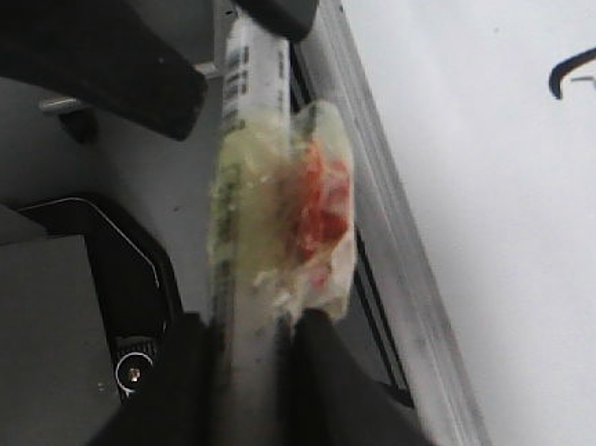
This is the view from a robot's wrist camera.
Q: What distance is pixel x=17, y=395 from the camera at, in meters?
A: Estimated at 0.628 m.
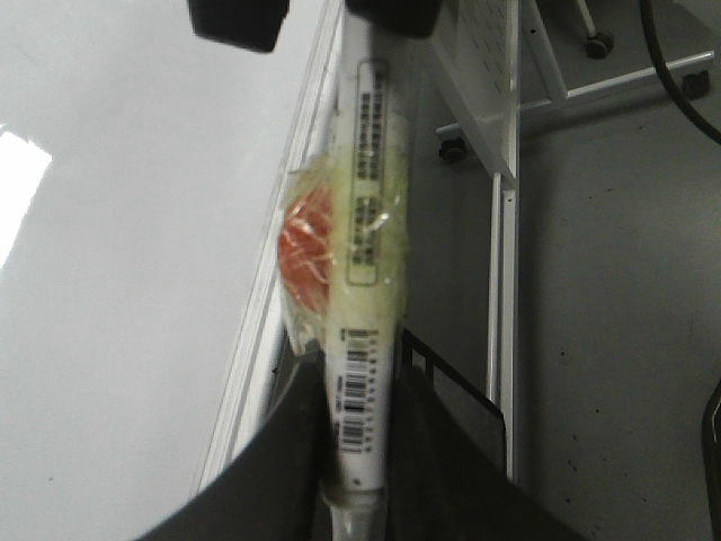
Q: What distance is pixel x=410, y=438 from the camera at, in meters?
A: Estimated at 0.087 m.
